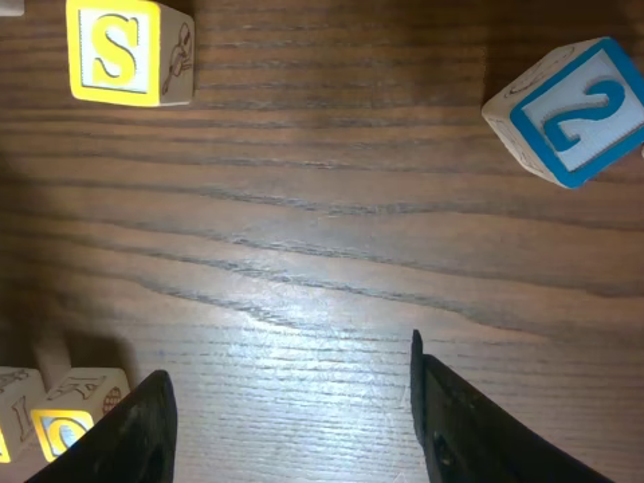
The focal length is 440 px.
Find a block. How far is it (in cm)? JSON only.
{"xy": [132, 42], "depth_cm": 12.8}
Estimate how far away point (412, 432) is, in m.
0.19
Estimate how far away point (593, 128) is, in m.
0.12
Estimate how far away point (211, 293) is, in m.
0.19
